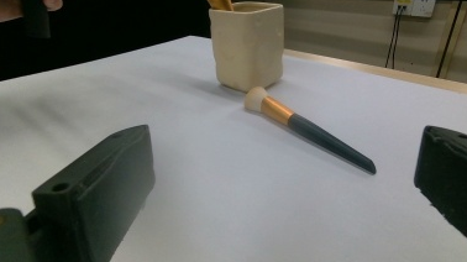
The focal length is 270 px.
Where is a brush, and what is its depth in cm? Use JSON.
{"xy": [260, 103], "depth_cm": 31.5}
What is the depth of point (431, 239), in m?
0.17
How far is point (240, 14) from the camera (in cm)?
31.6
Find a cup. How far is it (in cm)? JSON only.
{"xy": [247, 30], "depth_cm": 32.4}
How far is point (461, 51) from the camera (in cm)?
121.7
